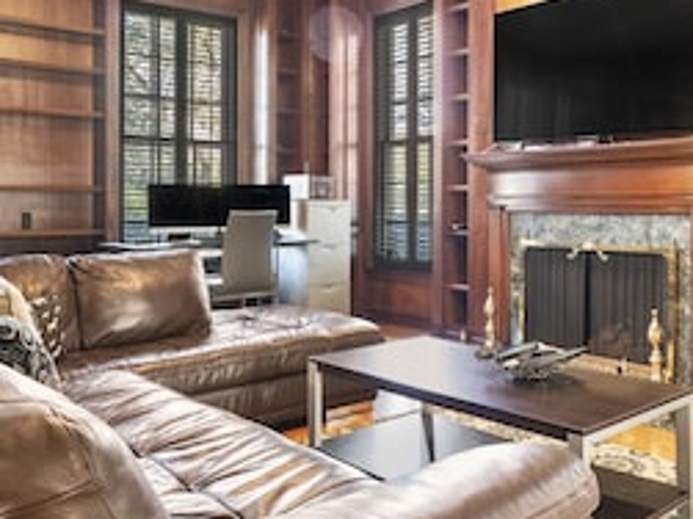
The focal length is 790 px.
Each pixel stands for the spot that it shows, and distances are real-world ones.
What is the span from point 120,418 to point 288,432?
3.85ft

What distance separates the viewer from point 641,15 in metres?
3.85

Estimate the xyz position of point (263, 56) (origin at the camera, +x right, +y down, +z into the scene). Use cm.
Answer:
(-66, -172, 668)

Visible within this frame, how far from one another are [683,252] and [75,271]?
2.82 m

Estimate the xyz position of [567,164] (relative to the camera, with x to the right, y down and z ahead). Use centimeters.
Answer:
(126, -54, 430)

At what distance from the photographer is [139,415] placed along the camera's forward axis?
7.90ft

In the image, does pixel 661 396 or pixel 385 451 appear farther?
pixel 385 451

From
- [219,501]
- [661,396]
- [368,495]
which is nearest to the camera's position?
[368,495]

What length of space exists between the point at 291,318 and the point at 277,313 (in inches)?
7.9

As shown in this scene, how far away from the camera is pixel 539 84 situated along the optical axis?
444 centimetres

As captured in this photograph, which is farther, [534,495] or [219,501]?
[219,501]

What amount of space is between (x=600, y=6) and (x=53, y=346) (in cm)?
313

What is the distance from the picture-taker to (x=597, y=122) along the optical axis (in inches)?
161

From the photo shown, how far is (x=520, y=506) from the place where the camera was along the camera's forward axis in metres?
1.09

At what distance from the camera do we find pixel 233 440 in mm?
2120

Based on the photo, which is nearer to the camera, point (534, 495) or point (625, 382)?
point (534, 495)

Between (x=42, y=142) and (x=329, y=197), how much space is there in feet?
7.16

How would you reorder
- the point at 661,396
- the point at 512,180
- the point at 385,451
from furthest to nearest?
the point at 512,180
the point at 385,451
the point at 661,396

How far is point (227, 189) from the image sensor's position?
6.32 metres

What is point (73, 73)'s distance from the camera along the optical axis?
5929mm

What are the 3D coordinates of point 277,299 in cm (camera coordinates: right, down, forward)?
(-50, 30, 622)

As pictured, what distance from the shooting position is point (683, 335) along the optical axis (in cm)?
378

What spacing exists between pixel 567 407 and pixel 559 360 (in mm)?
347
